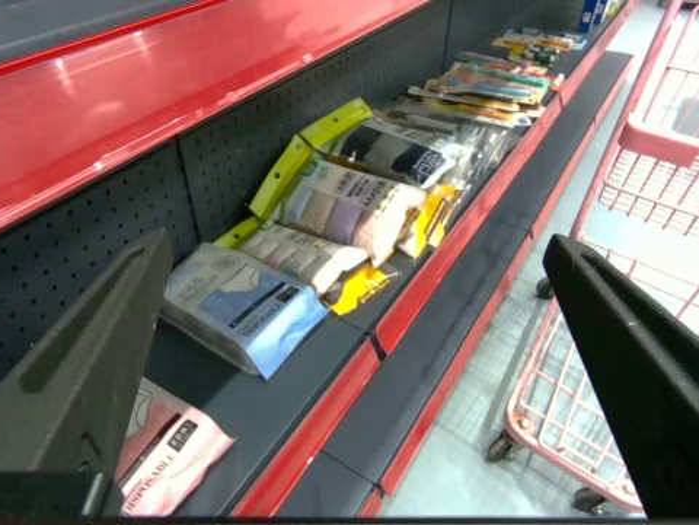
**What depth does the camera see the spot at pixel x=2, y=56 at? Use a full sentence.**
The spot at pixel x=2, y=56 appears at a camera distance of 4.9 in.

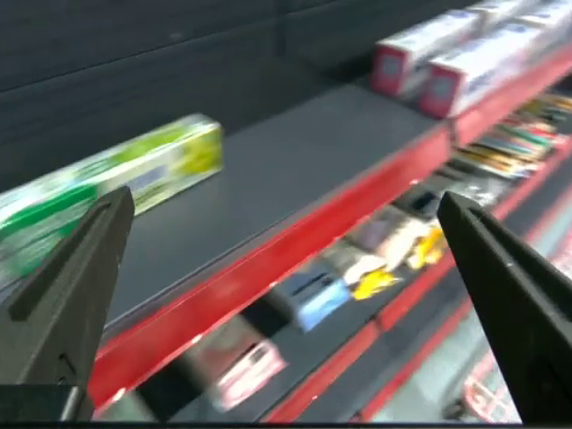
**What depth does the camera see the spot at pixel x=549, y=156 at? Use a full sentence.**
The spot at pixel x=549, y=156 appears at a camera distance of 43.3 in.

